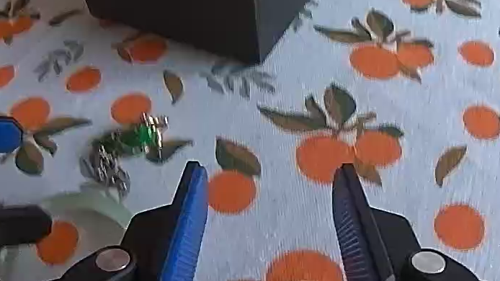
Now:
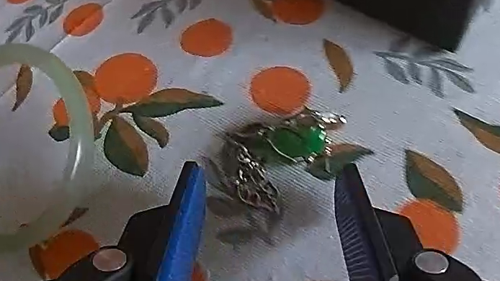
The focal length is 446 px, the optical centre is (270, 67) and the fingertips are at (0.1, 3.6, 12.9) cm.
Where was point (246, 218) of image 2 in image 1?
[104, 194]
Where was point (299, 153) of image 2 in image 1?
[139, 148]
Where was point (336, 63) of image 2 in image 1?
[171, 86]
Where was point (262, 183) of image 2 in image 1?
[116, 170]
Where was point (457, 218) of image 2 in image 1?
[255, 182]
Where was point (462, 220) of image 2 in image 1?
[259, 183]
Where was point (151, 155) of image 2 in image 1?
[45, 161]
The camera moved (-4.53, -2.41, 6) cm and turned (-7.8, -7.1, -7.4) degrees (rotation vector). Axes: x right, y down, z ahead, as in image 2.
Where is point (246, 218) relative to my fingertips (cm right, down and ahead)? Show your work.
Same point in image 1: (104, 194)
Lens distortion: large, but it has little effect on this depth
Corrected for the turn = (104, 194) rotated by (7.8, 7.1, 7.4) degrees = (158, 110)
Parallax in y = 110 - 218 = -108 px
Pixels from centre = 110 - 67 = 43 px
Depth = (focal length · move down - pixels from centre · move ahead) / parallax = (446 · (-2.41) - 43 · 6) / (-108) = (-1074.86 - 258) / (-108) = -1332.86 / (-108) = 12.3 cm
Right of the camera ≈ -0.7 cm
Down from the camera ≈ 4.4 cm
Offset = (right, down, depth) - fingertips = (-0.7, 4.4, 12.3) - (0.1, 3.6, 12.9) = (-0.8, 0.8, -0.6) cm
Between the fingers? yes
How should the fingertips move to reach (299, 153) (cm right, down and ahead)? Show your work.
Same point in image 1: (139, 148)
Lens distortion: too large to triangulate
Depth by eye ≈ 13.3 cm
Right of the camera = (x - centre x) · depth / focal length = (299 - 270) · 13.3 / 446 = 0.9 cm
Down from the camera = (y - centre y) · depth / focal length = (153 - 67) · 13.3 / 446 = 2.6 cm
Offset = (right, down, depth) - fingertips = (0.9, 2.6, 13.3) - (0.1, 3.6, 12.9) = (0.8, -1.0, 0.4) cm
Between the fingers? maybe
